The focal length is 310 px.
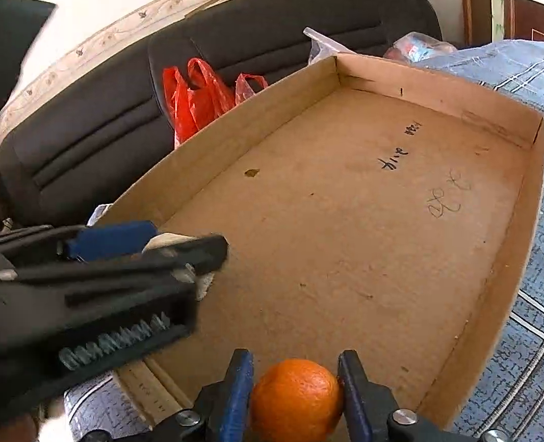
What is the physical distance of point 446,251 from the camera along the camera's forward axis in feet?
0.485

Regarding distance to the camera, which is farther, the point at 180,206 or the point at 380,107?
the point at 380,107

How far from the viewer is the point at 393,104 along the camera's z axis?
0.259 meters

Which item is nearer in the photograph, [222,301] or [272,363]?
[272,363]

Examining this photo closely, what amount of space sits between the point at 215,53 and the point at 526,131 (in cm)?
96.5

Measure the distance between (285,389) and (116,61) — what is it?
120.2 cm

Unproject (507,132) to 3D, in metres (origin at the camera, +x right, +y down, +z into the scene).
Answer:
(0.187, -0.083, 0.197)

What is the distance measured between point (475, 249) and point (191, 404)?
16.8 centimetres

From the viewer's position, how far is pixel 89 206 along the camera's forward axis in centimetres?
107.3

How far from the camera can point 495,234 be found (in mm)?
147

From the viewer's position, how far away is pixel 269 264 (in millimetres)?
169

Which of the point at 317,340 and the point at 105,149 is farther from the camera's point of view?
the point at 105,149

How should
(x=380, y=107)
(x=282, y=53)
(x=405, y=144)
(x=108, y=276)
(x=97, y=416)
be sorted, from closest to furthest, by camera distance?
1. (x=108, y=276)
2. (x=97, y=416)
3. (x=405, y=144)
4. (x=380, y=107)
5. (x=282, y=53)

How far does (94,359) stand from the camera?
0.059 meters

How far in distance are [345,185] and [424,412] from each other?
0.141 meters

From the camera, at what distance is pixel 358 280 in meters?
0.150

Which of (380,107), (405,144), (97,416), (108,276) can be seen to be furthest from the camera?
(380,107)

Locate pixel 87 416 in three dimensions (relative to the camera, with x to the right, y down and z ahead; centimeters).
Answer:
(-11.2, 10.7, 13.4)

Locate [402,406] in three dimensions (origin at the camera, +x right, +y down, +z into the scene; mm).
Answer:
(53, 74, 104)

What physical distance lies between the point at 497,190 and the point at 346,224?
0.357 feet

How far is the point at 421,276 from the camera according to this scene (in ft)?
0.467

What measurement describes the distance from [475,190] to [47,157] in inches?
52.03

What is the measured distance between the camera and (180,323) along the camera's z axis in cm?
8.3
